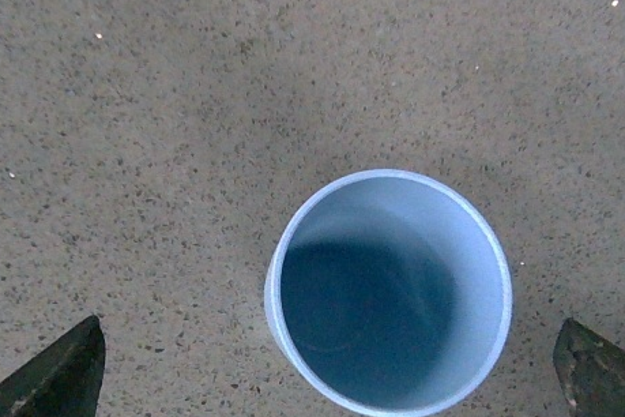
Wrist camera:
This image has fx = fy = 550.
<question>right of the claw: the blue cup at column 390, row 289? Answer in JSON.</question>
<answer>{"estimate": true}</answer>
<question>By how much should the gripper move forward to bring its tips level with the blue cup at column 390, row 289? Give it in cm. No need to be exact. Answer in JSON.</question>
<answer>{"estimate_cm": 13}</answer>
